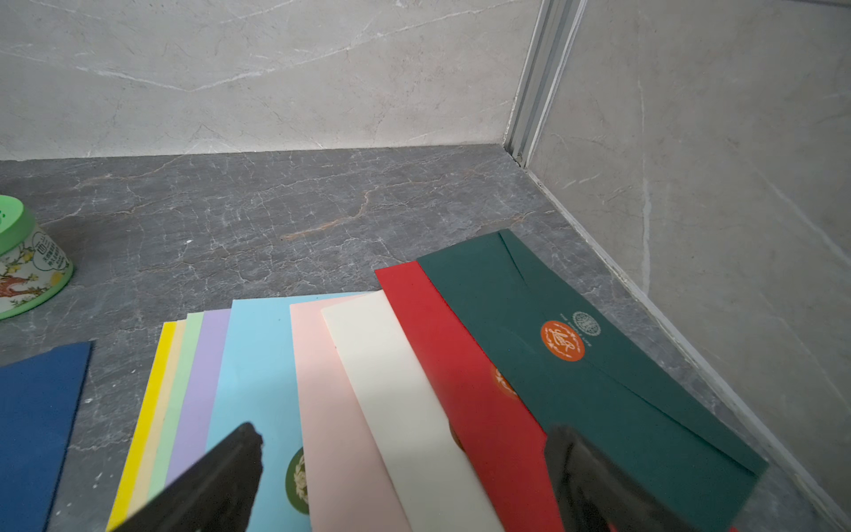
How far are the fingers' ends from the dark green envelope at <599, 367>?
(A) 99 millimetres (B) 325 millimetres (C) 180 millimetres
(C) 180 millimetres
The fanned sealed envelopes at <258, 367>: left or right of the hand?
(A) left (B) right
(A) left
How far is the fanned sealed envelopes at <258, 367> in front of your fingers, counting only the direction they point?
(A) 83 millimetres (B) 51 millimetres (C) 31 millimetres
(A) 83 millimetres
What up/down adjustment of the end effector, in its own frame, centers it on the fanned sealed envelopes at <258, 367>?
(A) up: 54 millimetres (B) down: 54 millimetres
(B) down: 54 millimetres
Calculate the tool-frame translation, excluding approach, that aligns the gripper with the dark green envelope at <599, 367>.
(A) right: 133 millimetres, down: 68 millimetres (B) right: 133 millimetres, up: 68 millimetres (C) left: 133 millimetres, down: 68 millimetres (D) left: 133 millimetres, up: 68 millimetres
(A) right: 133 millimetres, down: 68 millimetres
